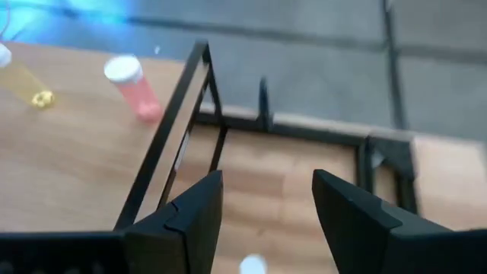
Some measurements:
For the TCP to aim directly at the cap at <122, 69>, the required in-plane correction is 0.107 m left and 0.038 m up.
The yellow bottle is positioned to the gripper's left.
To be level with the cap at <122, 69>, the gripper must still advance 0.098 m.
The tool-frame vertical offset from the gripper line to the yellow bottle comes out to 0.024 m up.
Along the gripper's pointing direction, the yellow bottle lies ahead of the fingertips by 0.133 m.
